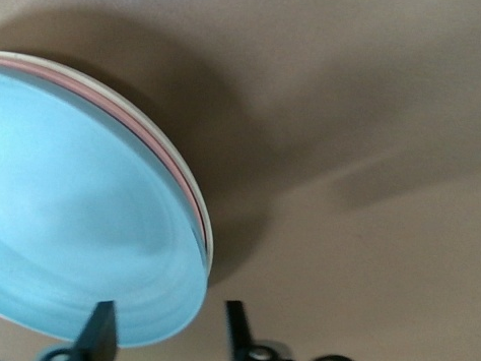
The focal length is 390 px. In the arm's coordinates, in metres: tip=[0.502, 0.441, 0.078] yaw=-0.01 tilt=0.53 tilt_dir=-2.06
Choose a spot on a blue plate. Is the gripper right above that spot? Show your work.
Blue plate: at (18, 193)
Going straight down, the gripper lands at: (197, 246)
Gap right in the picture ≈ -0.111 m
Gap up in the picture ≈ 0.005 m
Picture right, in the arm's axes = (cos(yaw), sin(yaw)) = (cos(-0.01), sin(-0.01)) = (1.000, -0.010)
Picture up, in the arm's axes = (-sin(yaw), cos(yaw)) = (0.010, 1.000)
Move = gap right × picture right + gap up × picture up = -0.111 × (1.000, -0.010) + 0.005 × (0.010, 1.000) = (-0.111, 0.006) m
New position = tip + move = (0.502, 0.441) + (-0.111, 0.006) = (0.391, 0.447) m
Length of the move = √((-0.111)² + 0.006²) = 0.111 m
Lined up (within 0.02 m)? 0.111 ≥ 0.02, so no
